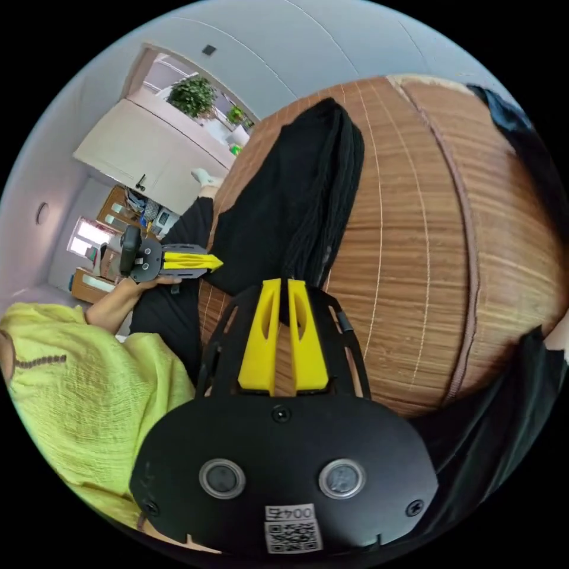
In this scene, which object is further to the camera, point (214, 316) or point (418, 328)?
point (214, 316)

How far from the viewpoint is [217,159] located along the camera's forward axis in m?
1.757

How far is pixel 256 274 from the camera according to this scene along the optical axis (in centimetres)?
31.0

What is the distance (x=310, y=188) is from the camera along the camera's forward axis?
0.277 m

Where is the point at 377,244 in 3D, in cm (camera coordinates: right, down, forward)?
(13.6, -6.8, 22.3)

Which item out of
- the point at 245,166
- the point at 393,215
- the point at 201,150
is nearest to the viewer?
the point at 393,215

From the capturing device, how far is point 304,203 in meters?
0.276

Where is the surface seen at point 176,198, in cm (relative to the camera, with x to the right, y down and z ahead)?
(-132.4, -109.1, 155.0)

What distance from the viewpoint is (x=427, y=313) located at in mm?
164

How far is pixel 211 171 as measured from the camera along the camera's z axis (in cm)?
174.1

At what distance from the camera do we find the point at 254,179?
0.402 m

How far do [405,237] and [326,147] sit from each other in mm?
249

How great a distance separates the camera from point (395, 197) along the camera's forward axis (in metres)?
0.217

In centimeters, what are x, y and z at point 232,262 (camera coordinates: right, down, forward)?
(-12.4, -6.3, 36.1)

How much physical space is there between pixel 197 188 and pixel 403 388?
96.02 inches

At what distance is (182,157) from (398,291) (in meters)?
2.474

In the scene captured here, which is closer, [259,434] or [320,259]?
[259,434]

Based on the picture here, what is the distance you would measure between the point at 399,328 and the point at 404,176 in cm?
25.9

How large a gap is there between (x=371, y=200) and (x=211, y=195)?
0.726 metres

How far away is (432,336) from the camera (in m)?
0.154

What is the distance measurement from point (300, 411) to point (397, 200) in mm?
307

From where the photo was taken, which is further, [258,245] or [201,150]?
[201,150]

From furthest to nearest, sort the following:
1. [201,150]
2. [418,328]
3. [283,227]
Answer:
[201,150], [283,227], [418,328]
